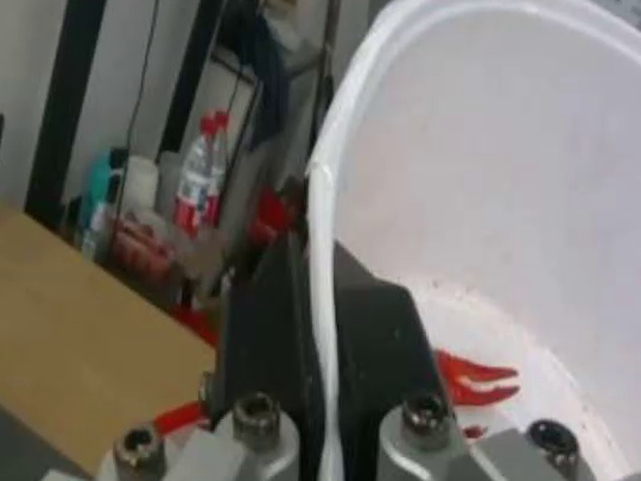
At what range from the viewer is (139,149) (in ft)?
4.267

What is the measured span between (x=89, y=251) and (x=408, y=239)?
91.3 cm

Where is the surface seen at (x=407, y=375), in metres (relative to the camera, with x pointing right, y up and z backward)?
(0.015, -0.018, -0.101)

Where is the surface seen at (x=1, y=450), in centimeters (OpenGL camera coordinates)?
(-28.9, -14.3, -48.9)

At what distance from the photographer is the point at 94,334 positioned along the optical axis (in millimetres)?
669

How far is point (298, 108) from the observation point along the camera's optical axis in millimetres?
2634

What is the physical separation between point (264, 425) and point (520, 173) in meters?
0.136

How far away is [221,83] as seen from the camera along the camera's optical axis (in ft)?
5.743

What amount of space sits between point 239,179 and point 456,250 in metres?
1.777

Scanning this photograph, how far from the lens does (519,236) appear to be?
206 millimetres

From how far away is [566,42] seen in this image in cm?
17.5

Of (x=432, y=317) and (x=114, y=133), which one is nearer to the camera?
(x=432, y=317)

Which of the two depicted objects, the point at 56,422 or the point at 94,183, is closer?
the point at 56,422

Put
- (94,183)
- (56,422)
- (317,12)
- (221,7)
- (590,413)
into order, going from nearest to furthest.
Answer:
1. (590,413)
2. (56,422)
3. (94,183)
4. (221,7)
5. (317,12)

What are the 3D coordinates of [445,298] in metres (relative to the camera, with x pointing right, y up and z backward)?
(0.044, -0.016, -0.213)

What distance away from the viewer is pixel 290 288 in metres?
0.115

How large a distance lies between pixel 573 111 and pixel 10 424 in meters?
0.519

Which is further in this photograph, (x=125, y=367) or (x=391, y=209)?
(x=125, y=367)

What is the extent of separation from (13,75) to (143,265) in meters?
0.308

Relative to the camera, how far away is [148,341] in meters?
0.714

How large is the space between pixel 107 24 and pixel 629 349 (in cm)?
94.3

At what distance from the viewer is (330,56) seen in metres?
2.645

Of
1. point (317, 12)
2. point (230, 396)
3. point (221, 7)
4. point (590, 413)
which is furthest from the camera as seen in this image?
point (317, 12)
